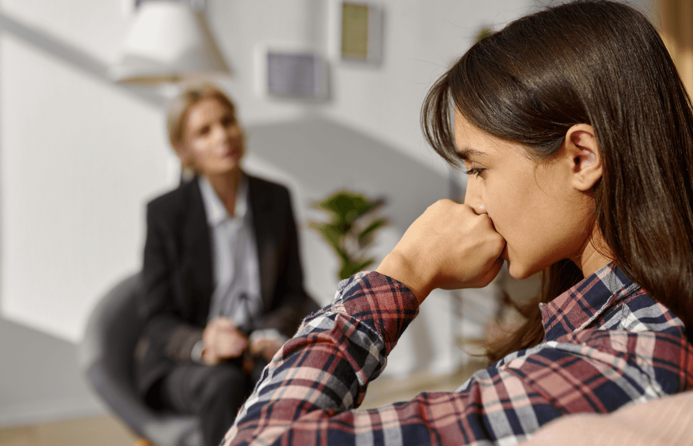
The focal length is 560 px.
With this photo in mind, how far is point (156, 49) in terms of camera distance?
213 centimetres

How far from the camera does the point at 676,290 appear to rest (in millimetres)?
587

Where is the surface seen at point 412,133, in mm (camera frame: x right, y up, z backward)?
(404, 551, -3454)

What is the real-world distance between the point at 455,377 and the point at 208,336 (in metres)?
2.06

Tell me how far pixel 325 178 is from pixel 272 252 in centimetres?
115

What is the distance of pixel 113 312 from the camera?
198 cm

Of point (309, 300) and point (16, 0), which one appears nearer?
point (309, 300)

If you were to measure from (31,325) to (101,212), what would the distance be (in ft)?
1.99

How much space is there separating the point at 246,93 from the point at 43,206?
1138 millimetres

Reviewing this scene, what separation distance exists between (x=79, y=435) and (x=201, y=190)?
1332 millimetres

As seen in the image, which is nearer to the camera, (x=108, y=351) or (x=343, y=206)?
(x=108, y=351)

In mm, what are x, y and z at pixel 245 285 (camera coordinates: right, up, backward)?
(-388, -240, -2178)

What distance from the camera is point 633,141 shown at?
620mm

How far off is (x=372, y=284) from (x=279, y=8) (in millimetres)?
2714

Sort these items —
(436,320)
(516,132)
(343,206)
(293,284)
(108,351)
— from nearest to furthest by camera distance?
1. (516,132)
2. (108,351)
3. (293,284)
4. (343,206)
5. (436,320)

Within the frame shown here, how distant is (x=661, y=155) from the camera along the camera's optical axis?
24.7 inches

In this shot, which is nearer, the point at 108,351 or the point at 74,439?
the point at 108,351

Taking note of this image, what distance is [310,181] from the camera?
125 inches

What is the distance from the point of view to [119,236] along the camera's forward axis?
9.15 feet

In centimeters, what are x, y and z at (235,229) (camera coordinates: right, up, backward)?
(-43, -3, -216)

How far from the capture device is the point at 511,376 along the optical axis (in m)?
0.54

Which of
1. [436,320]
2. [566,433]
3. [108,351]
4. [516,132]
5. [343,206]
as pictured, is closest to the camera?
[566,433]

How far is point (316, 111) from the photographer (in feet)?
10.4
